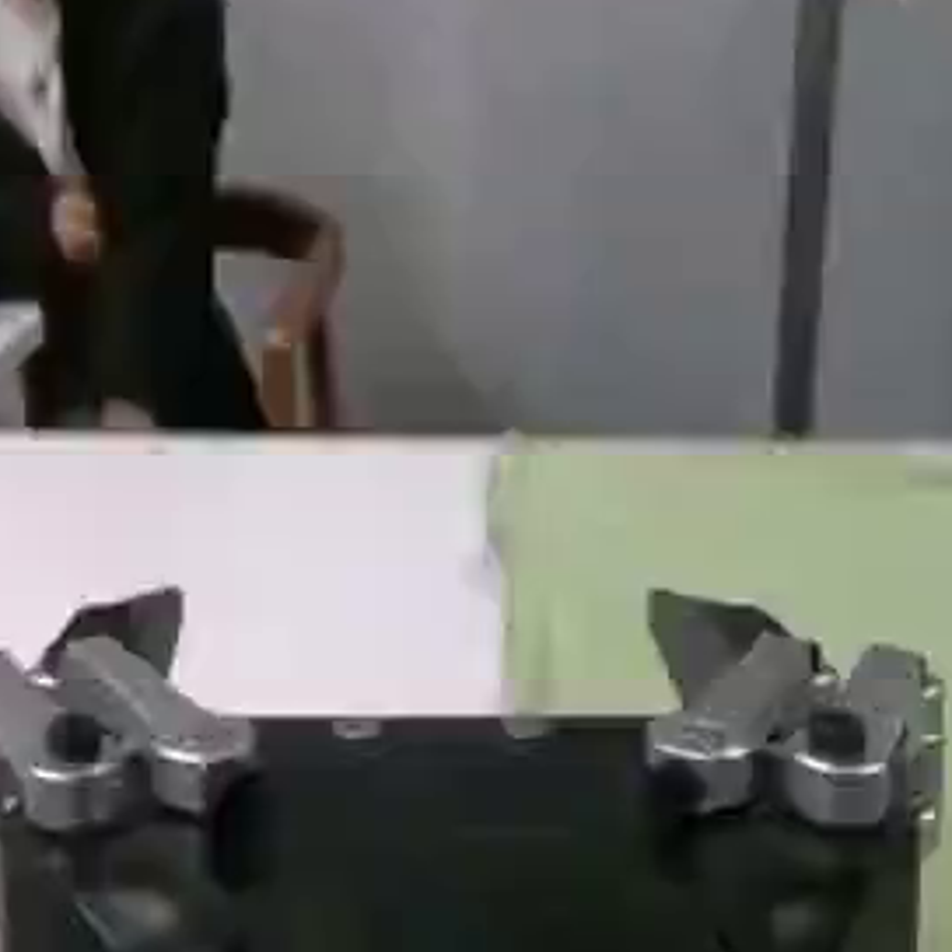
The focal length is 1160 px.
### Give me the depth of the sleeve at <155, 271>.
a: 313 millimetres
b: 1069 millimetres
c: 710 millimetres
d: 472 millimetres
b

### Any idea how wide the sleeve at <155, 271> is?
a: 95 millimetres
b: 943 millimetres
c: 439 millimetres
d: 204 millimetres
a

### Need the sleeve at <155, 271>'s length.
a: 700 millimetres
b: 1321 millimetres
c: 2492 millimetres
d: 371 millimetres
d

